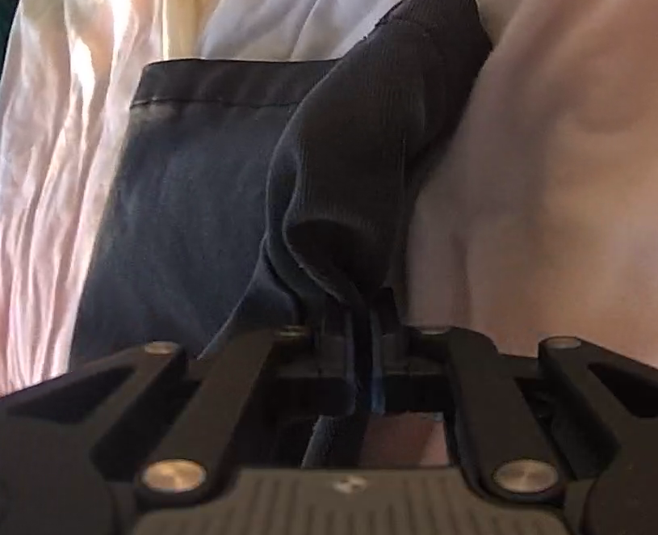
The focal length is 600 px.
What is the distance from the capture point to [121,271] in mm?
265

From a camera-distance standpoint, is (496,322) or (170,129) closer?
(496,322)

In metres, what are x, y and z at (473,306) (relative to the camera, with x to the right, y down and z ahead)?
(0.039, 0.011, 0.162)

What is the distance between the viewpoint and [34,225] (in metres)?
0.473

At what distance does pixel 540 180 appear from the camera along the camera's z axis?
0.492 ft

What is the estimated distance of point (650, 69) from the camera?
12.6 centimetres

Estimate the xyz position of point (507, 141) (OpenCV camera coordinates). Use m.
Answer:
(0.049, -0.034, 0.157)

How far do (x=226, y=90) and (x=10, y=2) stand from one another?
115.9 cm

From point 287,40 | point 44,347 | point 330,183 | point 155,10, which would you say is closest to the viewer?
point 330,183

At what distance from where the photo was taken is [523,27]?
150 millimetres

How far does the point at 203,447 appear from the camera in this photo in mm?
67

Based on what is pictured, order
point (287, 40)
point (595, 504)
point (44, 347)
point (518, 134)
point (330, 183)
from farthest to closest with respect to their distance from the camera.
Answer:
point (44, 347)
point (287, 40)
point (518, 134)
point (330, 183)
point (595, 504)

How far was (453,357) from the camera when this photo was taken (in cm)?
9.2

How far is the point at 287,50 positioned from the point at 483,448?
0.748ft

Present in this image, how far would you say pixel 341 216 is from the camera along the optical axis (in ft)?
0.407

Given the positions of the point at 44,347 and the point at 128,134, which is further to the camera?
the point at 44,347

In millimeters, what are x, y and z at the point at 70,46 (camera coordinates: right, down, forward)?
(-234, -189, 476)

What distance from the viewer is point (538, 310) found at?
0.147 meters

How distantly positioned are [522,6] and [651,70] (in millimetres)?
43

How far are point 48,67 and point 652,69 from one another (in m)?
0.522

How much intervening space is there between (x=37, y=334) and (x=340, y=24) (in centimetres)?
35.3

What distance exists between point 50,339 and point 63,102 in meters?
0.209

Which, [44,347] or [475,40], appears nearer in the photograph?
[475,40]
